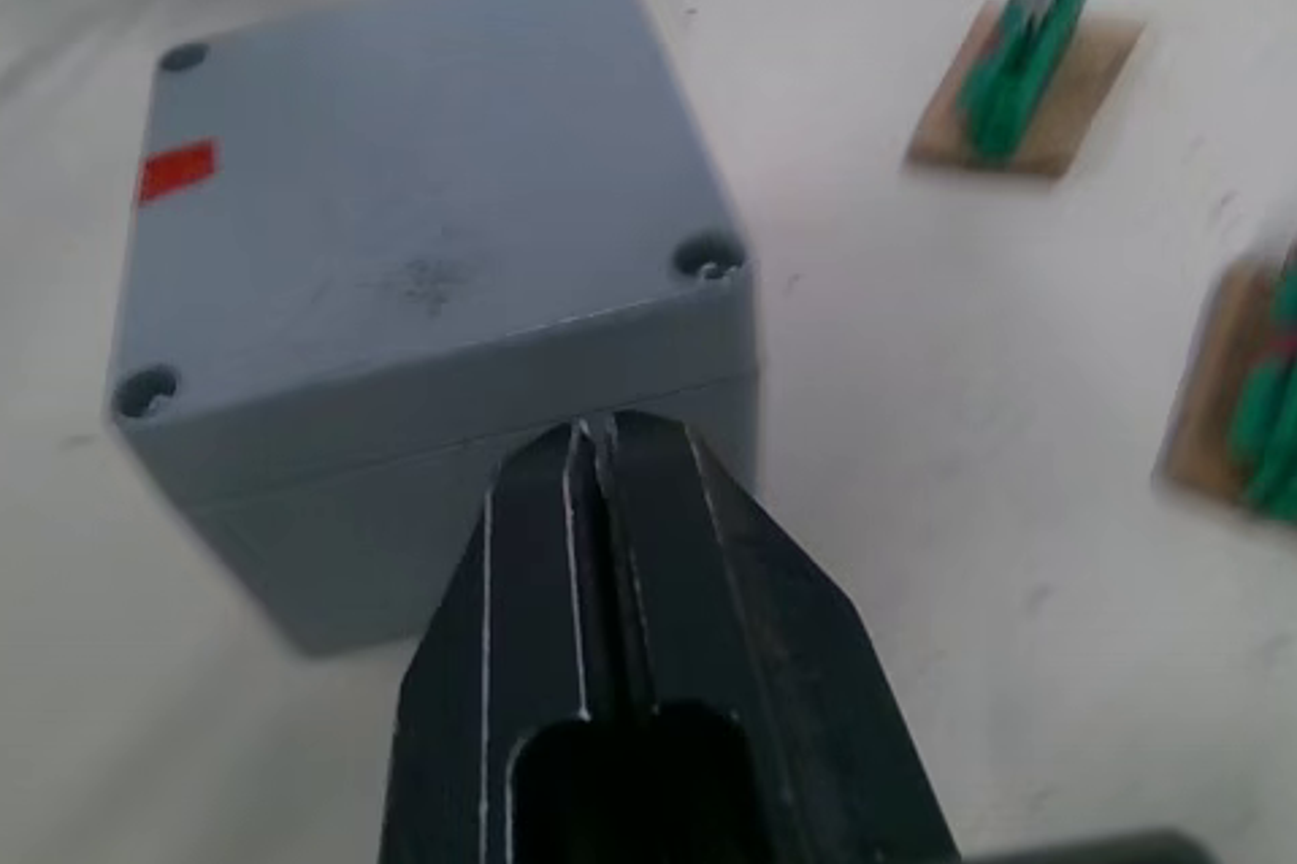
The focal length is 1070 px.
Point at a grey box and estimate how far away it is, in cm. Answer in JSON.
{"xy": [434, 228], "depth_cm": 10.7}
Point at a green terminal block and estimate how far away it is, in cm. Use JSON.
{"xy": [1005, 85], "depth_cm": 18.4}
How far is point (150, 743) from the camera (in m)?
0.132
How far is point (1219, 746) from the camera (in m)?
0.125
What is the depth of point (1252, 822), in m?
0.119
